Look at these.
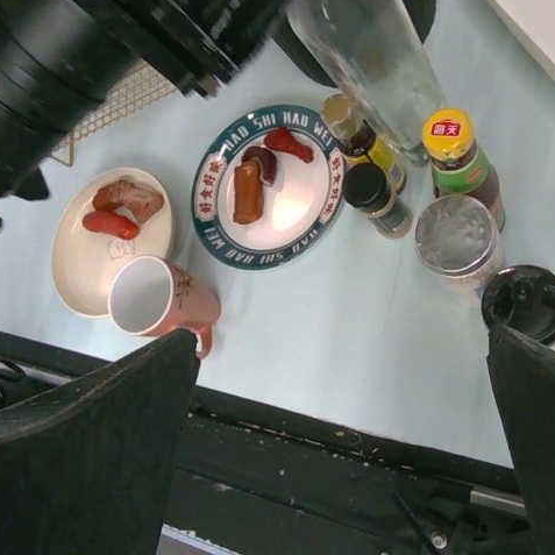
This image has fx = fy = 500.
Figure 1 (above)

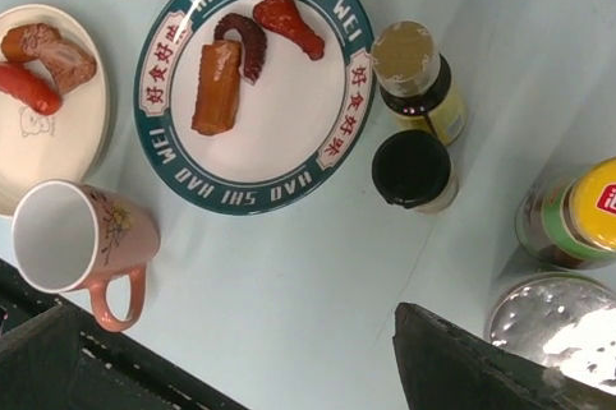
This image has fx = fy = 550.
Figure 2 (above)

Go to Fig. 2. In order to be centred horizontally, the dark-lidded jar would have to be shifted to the left.
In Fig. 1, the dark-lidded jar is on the right.
